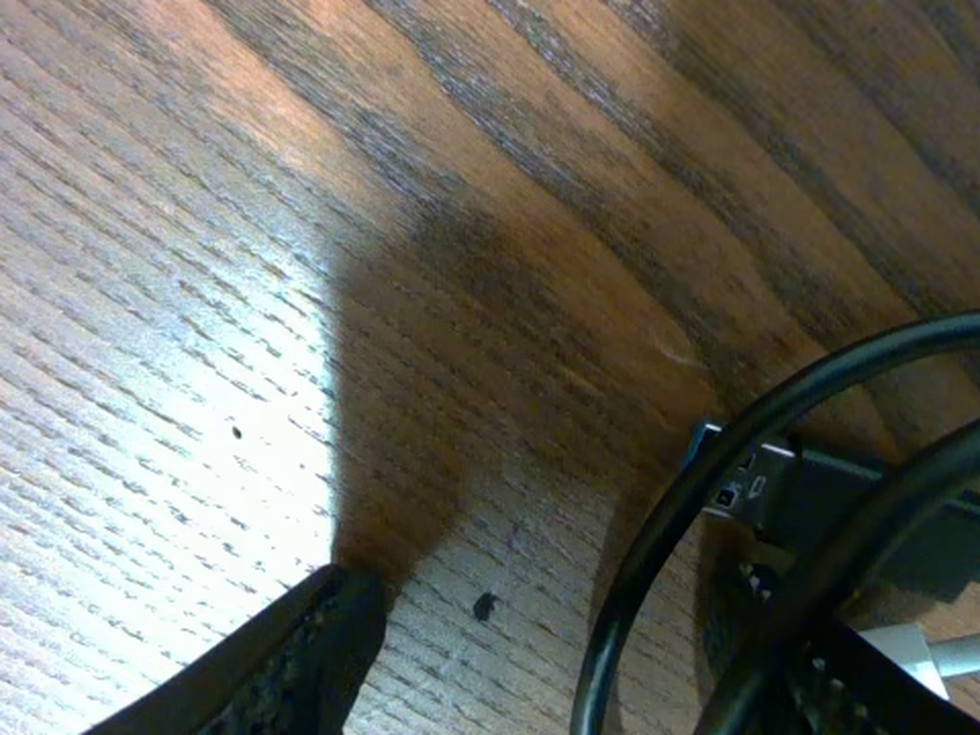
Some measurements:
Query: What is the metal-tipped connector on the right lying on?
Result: It is lying on a wooden surface with a dark striped grain.
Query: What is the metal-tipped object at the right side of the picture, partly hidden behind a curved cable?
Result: a black USB plug
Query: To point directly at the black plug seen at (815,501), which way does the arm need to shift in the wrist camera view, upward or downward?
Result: Up
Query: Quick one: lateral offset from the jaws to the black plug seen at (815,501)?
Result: Right: 3.8 centimetres
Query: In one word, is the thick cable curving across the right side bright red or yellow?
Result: Black
